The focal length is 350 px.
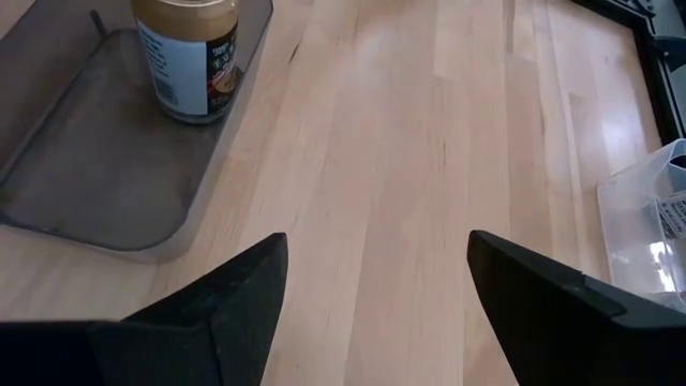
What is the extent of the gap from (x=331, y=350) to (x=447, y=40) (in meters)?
0.356

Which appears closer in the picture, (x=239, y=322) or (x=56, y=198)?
(x=239, y=322)

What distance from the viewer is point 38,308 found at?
0.205 meters

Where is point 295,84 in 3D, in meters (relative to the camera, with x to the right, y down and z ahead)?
(-0.043, -0.098, 0.319)

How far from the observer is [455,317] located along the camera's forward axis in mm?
279

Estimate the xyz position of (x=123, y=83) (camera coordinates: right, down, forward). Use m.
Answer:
(-0.171, -0.084, 0.270)

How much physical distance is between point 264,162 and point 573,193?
326mm

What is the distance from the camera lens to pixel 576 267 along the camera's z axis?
33.5 centimetres

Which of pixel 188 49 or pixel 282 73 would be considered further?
pixel 282 73

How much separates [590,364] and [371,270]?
8.50 inches

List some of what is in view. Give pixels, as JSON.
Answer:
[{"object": "clear plastic tray", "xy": [643, 214]}]

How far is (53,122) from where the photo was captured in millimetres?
244

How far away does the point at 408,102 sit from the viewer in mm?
351

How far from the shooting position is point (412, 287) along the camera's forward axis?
10.95 inches

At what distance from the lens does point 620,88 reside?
1.556 feet

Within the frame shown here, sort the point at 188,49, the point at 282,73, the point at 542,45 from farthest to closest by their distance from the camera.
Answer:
the point at 542,45, the point at 282,73, the point at 188,49

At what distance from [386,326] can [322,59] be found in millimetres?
249

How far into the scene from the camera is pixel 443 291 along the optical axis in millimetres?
285
